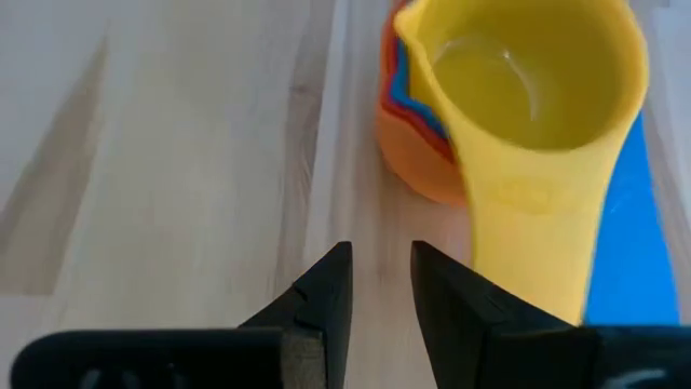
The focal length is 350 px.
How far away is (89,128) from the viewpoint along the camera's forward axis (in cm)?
15.3

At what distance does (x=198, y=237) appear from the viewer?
144 millimetres

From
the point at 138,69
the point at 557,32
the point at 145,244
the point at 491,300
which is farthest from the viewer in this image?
the point at 138,69

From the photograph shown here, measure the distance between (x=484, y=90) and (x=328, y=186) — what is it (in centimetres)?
7.4

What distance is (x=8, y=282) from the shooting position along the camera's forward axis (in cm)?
13.4

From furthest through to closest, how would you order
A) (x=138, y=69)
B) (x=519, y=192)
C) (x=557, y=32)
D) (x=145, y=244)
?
1. (x=138, y=69)
2. (x=145, y=244)
3. (x=557, y=32)
4. (x=519, y=192)

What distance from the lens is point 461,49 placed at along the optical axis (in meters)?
0.13

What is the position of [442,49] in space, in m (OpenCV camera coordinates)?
(0.034, -0.056, 0.133)

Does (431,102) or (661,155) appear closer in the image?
(431,102)

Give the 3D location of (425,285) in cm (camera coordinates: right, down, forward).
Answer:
(1.9, 2.3, 8.9)

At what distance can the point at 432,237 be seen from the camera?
0.15m

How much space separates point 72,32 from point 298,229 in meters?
0.15

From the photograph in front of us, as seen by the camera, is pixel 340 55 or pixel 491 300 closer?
pixel 491 300

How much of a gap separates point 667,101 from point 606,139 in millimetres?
123

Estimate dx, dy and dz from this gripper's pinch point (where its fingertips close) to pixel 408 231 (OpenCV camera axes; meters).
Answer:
(0.014, -0.003, 0.042)

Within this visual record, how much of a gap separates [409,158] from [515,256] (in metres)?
0.05

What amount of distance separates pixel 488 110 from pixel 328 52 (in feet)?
0.27

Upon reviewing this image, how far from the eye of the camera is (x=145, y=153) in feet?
0.50

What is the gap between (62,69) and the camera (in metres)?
0.16

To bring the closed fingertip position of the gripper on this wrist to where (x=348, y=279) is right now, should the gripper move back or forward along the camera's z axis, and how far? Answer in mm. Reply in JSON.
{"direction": "back", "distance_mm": 28}

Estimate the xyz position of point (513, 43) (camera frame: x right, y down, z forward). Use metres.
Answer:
(0.060, -0.057, 0.130)

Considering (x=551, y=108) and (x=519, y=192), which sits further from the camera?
(x=551, y=108)

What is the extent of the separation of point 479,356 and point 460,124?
59 mm

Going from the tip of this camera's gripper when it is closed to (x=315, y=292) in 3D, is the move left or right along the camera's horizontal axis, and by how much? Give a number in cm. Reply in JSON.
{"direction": "left", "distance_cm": 1.8}

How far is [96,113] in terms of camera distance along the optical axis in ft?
0.51

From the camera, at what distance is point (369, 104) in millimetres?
166

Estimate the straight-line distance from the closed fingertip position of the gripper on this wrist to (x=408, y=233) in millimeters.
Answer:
44
